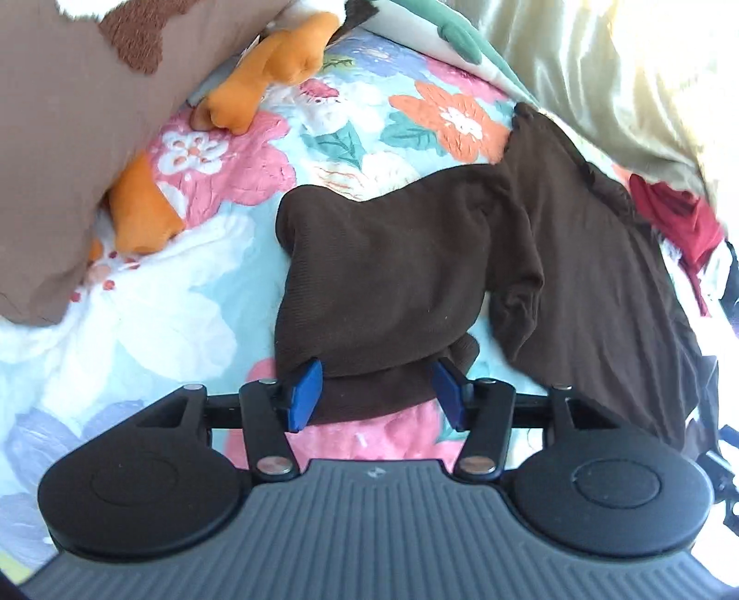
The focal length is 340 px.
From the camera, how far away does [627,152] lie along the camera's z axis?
65.5cm

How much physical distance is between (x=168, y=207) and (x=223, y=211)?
0.036 meters

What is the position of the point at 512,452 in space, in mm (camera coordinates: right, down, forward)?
(91, 109, 195)

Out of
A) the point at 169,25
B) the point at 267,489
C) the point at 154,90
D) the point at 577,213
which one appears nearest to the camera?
the point at 267,489

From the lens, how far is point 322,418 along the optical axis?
6.36 inches

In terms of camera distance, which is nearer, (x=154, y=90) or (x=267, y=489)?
(x=267, y=489)

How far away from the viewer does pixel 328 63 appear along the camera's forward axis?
0.345m

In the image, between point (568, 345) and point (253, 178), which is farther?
point (568, 345)

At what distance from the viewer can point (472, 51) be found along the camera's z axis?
407 mm

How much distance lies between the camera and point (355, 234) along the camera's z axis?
20.5cm

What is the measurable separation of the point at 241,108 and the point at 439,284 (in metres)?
0.193

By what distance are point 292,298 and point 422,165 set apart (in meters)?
0.200

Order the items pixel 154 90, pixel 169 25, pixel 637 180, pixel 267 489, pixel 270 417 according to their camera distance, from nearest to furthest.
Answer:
pixel 267 489
pixel 270 417
pixel 169 25
pixel 154 90
pixel 637 180

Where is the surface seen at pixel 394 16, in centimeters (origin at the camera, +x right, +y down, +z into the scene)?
(3.0, -39.3, 38.9)

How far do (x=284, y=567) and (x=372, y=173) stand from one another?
0.270 metres

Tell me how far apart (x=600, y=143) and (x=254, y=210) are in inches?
34.68

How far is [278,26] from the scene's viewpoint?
0.258m

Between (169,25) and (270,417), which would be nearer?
(270,417)

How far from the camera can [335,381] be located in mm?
175

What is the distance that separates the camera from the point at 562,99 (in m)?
0.675

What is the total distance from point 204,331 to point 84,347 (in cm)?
7.0

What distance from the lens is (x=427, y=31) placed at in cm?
40.1

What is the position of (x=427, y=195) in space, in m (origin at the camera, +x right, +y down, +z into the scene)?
(0.044, -0.075, 0.276)
